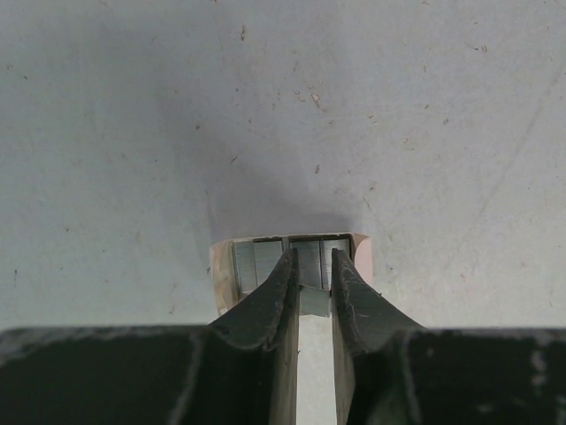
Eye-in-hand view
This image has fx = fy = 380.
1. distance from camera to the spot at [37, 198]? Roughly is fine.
17cm
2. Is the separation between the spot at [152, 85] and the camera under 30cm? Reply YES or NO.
YES
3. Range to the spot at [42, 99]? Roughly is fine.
16cm
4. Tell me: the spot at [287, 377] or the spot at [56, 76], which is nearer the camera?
the spot at [287, 377]
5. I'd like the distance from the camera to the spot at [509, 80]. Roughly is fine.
15cm
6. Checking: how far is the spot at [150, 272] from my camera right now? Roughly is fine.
17cm
